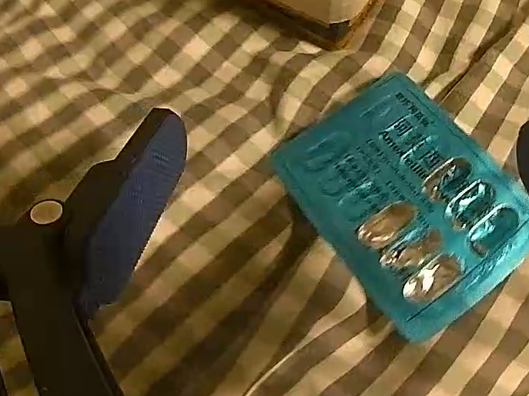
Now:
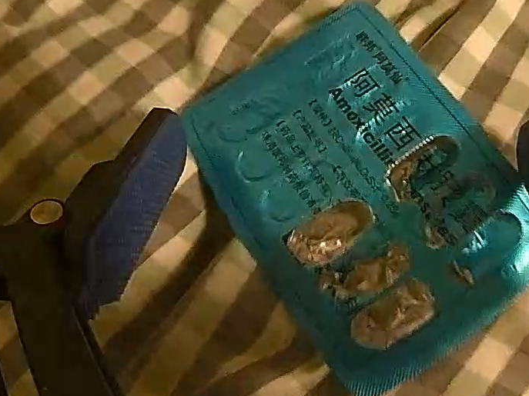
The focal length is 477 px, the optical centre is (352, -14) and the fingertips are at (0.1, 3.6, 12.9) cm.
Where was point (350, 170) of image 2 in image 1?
[398, 183]
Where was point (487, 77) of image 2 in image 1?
[488, 119]
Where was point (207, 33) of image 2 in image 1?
[286, 98]
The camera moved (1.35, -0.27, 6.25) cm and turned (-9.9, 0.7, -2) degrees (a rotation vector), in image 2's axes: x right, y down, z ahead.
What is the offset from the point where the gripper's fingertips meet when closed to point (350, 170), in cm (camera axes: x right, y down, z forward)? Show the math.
Same point in image 1: (398, 183)
Lens distortion: too large to triangulate
Estimated depth: about 11.8 cm
Right of the camera: about 0.0 cm
Down from the camera: about 4.8 cm
Offset = (right, down, depth) - fingertips = (0.0, 4.8, 11.8) - (0.1, 3.6, 12.9) = (-0.1, 1.2, -1.1) cm
Between the fingers? yes
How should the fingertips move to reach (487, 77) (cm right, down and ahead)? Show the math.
Same point in image 1: (488, 119)
Lens distortion: too large to triangulate
Estimated depth: about 14.0 cm
Right of the camera: about 4.1 cm
Down from the camera: about 2.8 cm
Offset = (right, down, depth) - fingertips = (4.1, 2.8, 14.0) - (0.1, 3.6, 12.9) = (4.0, -0.8, 1.1) cm
Between the fingers? maybe
